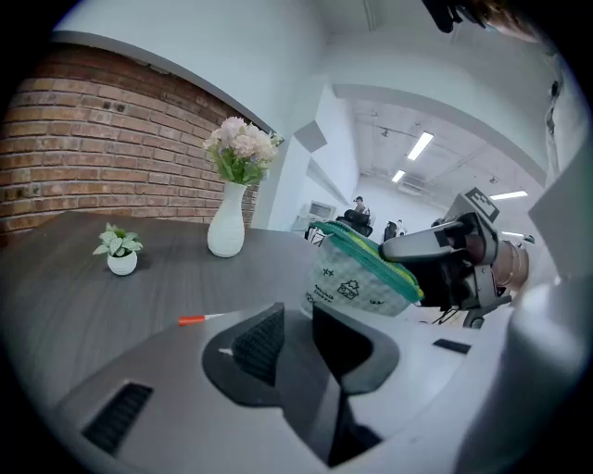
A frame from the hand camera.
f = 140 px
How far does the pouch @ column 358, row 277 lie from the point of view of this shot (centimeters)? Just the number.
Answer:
14.9
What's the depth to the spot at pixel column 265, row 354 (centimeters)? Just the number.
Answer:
7.0
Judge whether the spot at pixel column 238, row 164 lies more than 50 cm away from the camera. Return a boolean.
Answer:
False
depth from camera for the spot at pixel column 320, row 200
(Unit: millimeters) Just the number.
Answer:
2705
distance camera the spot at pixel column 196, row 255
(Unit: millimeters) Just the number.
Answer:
322
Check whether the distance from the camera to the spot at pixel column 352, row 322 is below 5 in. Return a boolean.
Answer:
True
